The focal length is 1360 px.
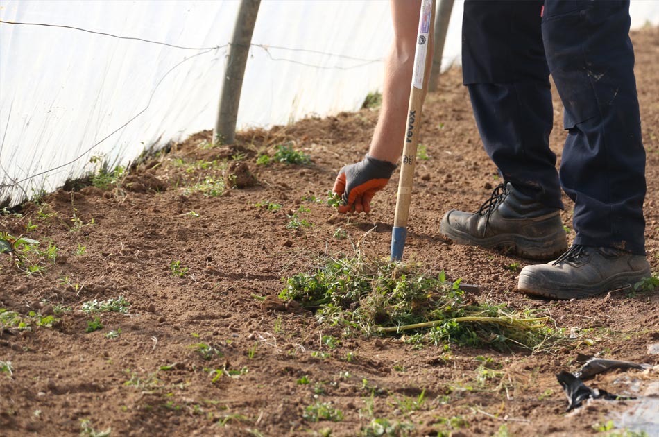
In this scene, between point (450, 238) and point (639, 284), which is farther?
point (450, 238)

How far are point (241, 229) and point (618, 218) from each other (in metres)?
1.88

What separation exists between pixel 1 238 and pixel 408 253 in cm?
183

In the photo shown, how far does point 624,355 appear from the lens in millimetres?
4176

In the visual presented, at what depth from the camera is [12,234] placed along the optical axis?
215 inches

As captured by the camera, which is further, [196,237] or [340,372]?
[196,237]

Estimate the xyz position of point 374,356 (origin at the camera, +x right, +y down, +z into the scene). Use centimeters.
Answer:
(14, 42, 412)

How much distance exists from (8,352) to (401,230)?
6.39 feet

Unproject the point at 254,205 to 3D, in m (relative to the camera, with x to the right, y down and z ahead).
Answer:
(-0.37, -0.06, 6.79)

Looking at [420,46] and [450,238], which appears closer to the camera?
[420,46]

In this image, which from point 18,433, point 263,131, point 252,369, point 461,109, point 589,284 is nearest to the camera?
point 18,433

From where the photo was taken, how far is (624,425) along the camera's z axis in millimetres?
3266

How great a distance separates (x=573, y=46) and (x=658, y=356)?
135 centimetres

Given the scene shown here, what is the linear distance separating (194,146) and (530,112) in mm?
3106

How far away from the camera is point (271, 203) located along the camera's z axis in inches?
269

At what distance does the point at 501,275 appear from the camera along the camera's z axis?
564cm

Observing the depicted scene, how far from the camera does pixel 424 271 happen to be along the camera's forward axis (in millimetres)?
5273

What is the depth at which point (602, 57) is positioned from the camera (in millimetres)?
4902

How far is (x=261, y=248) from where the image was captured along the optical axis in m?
5.75

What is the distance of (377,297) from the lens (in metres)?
4.49

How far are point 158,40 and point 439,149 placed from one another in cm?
262

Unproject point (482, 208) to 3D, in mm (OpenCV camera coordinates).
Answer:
(699, -46, 6234)

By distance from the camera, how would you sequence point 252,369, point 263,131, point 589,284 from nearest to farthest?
point 252,369 → point 589,284 → point 263,131
